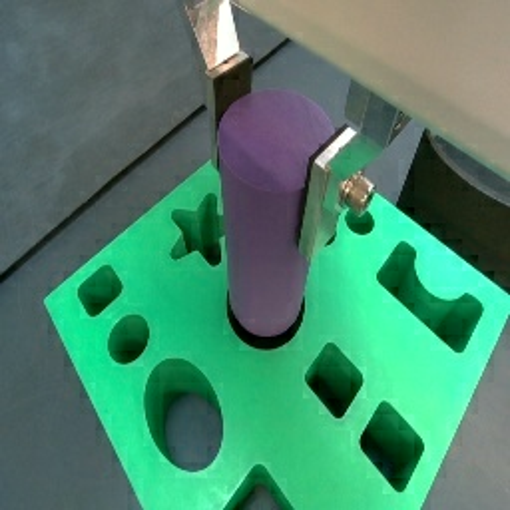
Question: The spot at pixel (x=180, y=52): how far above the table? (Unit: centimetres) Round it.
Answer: 4

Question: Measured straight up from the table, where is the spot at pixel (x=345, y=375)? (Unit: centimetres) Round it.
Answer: 3

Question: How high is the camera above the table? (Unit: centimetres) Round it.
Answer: 23

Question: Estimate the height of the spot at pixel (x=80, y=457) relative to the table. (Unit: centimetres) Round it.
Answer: 0

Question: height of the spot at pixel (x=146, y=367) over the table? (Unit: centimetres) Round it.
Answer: 5

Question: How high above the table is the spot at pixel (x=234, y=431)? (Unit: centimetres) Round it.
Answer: 5

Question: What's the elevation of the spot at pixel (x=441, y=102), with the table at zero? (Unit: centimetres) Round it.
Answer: 20

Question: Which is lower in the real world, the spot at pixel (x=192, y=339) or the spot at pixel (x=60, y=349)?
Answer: spot at pixel (x=60, y=349)

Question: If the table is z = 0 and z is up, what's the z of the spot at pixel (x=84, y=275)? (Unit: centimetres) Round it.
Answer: 5

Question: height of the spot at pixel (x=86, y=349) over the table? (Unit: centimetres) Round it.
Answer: 5

